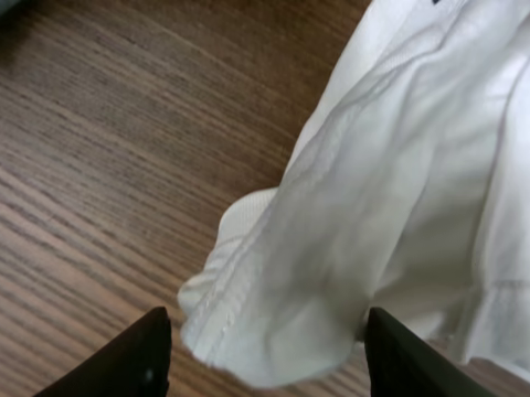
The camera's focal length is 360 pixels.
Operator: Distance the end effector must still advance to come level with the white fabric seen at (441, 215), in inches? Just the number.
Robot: 1.1
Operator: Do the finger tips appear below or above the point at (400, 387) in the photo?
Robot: above
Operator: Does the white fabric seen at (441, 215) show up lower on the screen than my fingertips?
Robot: no
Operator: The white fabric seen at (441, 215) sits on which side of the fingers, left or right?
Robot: right
